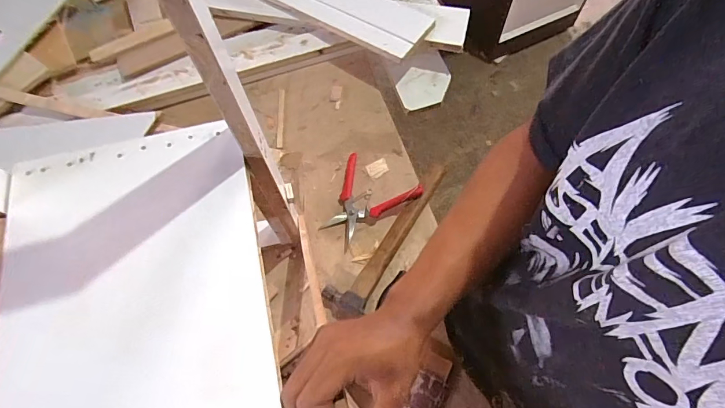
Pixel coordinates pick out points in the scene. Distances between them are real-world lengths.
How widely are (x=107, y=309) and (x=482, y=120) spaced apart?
56.41 inches

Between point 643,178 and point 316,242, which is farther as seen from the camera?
point 316,242

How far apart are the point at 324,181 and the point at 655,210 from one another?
1.883 ft

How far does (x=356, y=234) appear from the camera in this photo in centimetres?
70.4

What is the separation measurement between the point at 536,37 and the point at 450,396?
58.37 inches

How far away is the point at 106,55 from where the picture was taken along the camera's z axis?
842 mm

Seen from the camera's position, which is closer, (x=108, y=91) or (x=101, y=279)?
(x=101, y=279)

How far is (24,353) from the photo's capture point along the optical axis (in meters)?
0.341

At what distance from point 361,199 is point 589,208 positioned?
0.469 m

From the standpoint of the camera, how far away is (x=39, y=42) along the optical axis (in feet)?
2.764

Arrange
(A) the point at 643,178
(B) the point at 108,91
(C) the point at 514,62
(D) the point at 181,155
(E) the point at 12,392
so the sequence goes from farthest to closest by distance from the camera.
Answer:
(C) the point at 514,62, (B) the point at 108,91, (D) the point at 181,155, (E) the point at 12,392, (A) the point at 643,178

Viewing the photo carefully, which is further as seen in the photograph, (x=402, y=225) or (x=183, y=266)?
(x=402, y=225)

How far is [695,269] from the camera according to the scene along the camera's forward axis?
0.653 feet

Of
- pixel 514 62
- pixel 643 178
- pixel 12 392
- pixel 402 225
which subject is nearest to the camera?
pixel 643 178

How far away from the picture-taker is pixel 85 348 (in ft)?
1.145

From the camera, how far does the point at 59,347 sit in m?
0.347

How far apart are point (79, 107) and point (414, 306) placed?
0.766 m

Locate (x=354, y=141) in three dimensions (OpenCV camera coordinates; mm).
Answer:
(-15, -119, 774)

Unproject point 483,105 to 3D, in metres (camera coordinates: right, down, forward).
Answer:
(0.467, -0.380, 1.560)

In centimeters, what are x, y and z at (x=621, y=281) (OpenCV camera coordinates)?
(15.4, 4.6, 24.0)

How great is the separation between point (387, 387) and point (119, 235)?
29.0cm

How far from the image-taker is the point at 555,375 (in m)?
0.331

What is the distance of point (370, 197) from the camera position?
72.4 centimetres
